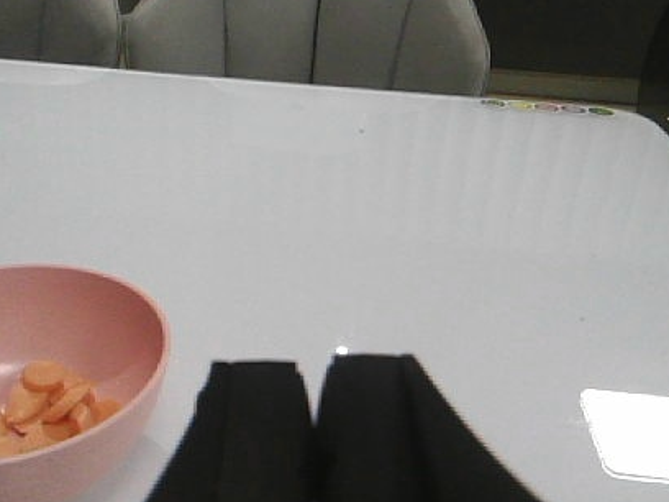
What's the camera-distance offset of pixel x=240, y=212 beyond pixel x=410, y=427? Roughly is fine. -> The gap is 0.49 meters.
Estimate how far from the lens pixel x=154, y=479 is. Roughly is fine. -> 0.36 meters or so.
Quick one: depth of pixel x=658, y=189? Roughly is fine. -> Roughly 0.69 meters.
